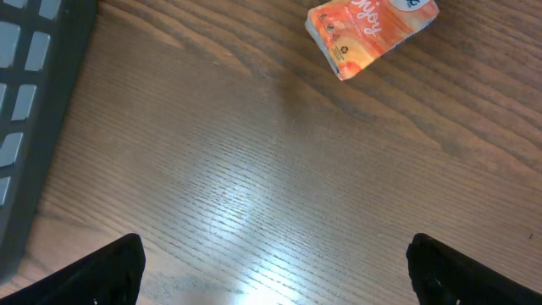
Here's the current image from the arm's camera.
In the left-right direction, the orange Kleenex tissue pack @ 356,28 is displaced from the claw by 55 millimeters right.
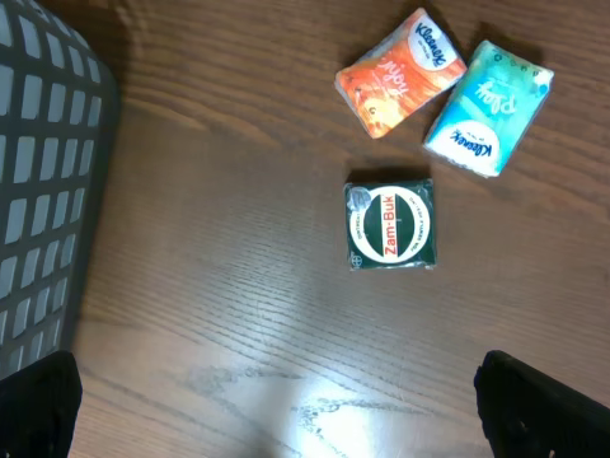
In the left-right direction, the packet @ 483,121 is displaced from the claw by 137 millimeters right.
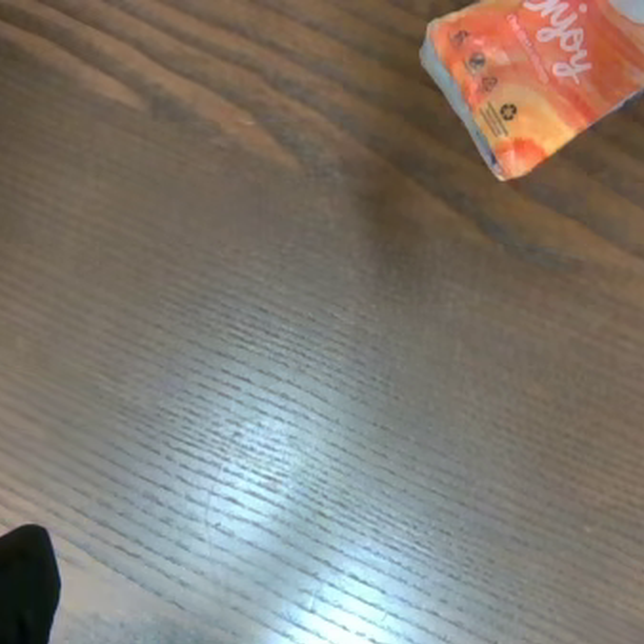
In the left-right direction, the orange Kleenex tissue pack @ 536,63 is displaced from the claw by 55 millimeters right.
